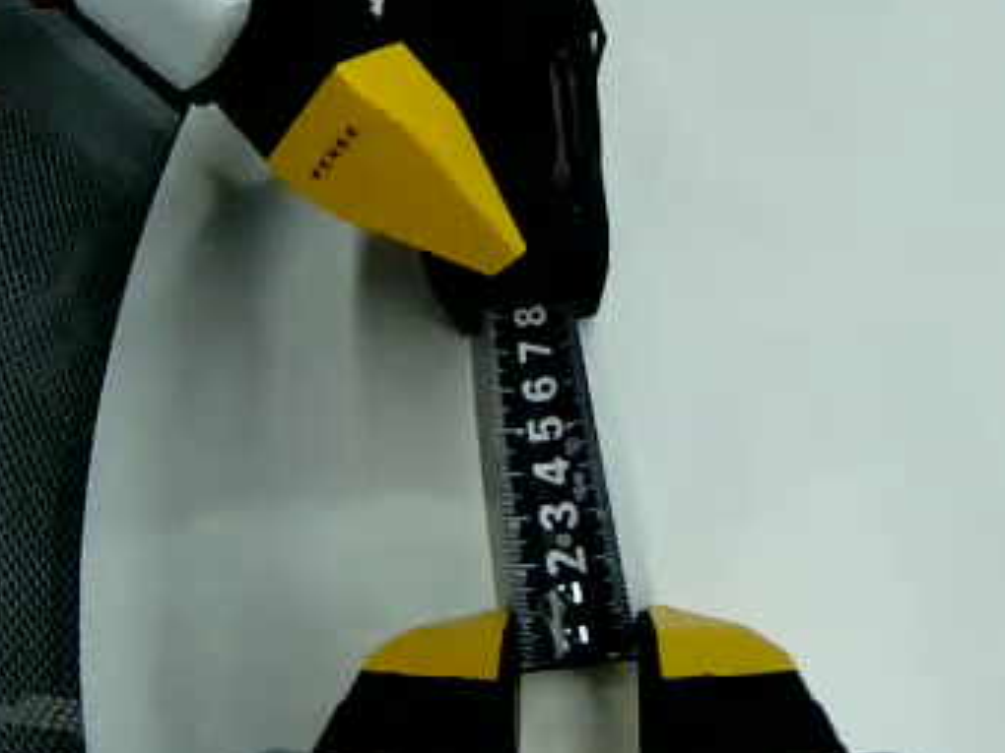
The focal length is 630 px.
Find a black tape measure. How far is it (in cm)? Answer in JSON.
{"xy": [569, 606], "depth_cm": 11.6}
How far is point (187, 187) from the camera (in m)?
0.203
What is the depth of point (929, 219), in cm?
18.0
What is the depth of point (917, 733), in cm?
10.5
